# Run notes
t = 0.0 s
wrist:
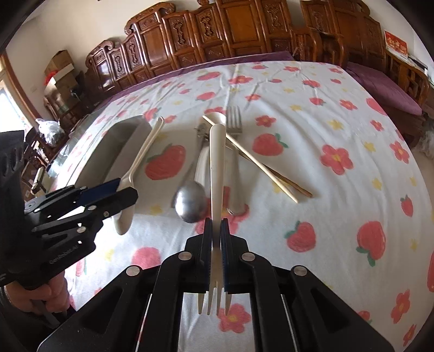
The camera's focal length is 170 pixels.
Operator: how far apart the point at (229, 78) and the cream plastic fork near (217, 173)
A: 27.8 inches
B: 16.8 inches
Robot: B
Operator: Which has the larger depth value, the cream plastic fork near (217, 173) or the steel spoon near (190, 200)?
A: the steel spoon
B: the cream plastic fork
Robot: A
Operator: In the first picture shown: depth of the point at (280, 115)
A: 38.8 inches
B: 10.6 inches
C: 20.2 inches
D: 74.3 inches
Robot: B
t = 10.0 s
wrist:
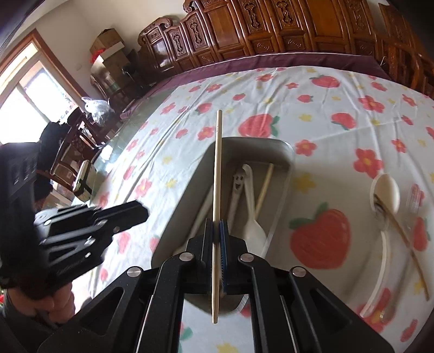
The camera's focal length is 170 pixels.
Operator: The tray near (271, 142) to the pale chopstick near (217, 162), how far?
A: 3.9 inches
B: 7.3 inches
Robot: A
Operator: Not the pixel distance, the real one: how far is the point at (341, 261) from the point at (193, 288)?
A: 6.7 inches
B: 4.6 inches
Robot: A
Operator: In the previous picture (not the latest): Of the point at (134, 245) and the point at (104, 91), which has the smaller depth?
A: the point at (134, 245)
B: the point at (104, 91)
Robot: A
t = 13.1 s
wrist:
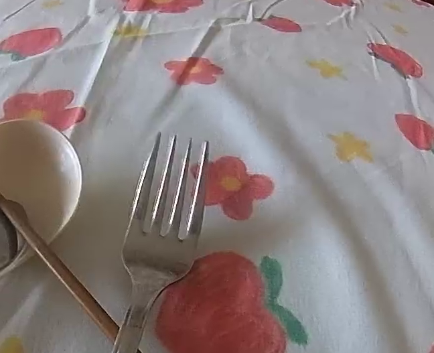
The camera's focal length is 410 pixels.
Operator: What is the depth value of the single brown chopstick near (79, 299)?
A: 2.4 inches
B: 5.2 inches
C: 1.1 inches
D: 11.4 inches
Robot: B
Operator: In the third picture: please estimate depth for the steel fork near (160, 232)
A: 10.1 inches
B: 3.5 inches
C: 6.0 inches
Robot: C
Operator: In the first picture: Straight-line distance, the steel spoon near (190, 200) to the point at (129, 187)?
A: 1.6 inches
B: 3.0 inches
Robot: B
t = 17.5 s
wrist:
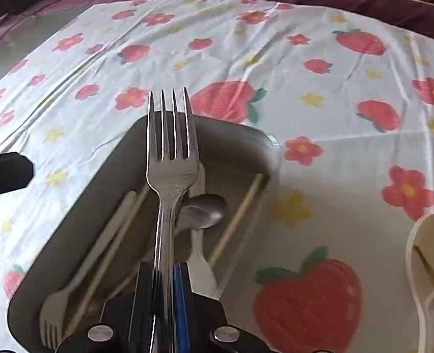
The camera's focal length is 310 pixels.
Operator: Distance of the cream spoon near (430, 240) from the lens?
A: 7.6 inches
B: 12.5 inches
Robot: A
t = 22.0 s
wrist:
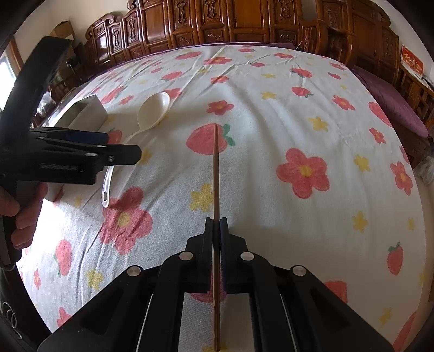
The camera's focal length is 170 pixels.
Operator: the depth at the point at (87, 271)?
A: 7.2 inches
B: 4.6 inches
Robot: B
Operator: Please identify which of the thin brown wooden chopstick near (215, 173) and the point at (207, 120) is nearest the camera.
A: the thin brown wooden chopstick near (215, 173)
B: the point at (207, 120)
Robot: A
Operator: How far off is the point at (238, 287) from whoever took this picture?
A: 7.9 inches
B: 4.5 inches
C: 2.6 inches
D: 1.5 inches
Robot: C
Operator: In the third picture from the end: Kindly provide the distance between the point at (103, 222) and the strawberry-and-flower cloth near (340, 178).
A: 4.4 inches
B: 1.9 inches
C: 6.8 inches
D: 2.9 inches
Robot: A
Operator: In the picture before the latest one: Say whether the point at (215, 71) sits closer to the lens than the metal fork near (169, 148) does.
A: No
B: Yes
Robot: A
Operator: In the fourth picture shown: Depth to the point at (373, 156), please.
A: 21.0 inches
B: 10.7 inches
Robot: B
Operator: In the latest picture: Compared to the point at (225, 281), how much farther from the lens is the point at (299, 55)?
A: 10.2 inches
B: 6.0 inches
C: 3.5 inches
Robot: A
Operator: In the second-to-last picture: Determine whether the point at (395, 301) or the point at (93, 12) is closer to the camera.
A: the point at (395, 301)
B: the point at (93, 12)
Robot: A
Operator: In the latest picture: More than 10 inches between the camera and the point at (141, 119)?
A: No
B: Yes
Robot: A
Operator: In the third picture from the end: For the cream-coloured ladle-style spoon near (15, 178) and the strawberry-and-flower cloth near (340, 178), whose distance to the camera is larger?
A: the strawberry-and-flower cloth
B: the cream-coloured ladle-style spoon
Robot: A
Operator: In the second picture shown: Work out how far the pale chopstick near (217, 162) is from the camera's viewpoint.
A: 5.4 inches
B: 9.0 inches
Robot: A
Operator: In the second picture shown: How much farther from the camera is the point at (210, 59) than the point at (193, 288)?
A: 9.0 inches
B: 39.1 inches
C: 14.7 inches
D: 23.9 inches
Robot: B
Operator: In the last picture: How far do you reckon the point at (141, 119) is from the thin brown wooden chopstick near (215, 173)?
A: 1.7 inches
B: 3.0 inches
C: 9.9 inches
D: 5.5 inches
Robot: D
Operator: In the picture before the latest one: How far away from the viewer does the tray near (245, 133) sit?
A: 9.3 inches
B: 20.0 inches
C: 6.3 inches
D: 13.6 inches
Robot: A
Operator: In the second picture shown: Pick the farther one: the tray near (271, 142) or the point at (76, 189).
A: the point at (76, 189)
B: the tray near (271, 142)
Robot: A
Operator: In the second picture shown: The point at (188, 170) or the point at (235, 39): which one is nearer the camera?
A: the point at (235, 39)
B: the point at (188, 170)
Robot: B
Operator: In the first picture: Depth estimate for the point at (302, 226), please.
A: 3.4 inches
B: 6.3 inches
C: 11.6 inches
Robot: B
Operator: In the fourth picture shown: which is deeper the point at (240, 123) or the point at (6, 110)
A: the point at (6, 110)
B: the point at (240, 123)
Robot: A
